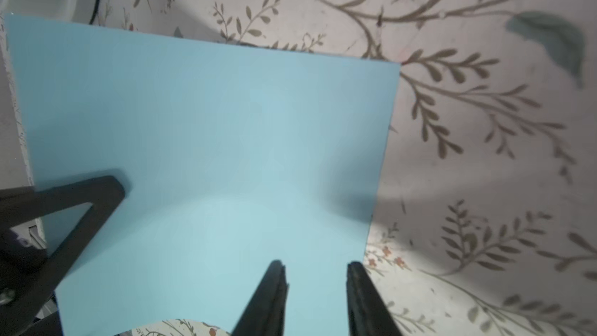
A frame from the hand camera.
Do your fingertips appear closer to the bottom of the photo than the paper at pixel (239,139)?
Yes.
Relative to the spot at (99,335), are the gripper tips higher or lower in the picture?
Higher.
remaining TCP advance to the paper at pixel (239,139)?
Approximately 0.060 meters.
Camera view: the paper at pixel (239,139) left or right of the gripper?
Left.
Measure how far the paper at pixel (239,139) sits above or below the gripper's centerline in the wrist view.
Up by 0.026 meters.
